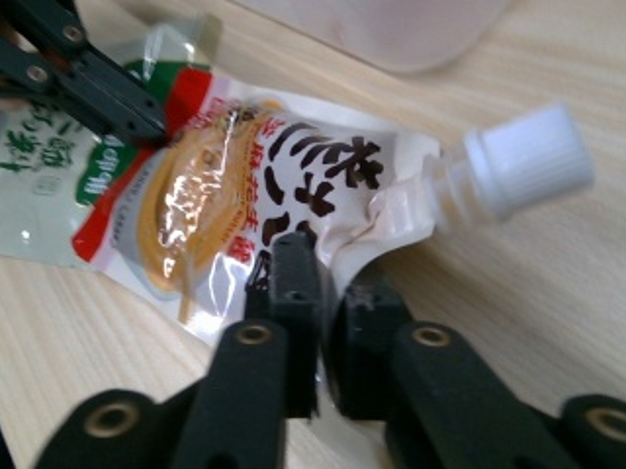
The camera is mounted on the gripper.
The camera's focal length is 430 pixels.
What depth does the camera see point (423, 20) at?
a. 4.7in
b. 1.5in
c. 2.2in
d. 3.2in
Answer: a
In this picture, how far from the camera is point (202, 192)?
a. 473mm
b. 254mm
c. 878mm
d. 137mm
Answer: d
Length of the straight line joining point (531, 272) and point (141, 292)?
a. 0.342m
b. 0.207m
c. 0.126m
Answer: c
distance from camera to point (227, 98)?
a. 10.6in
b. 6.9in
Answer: b
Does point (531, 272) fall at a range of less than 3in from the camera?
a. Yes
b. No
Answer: b
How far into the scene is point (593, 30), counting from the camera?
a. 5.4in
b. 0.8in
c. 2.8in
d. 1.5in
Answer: a
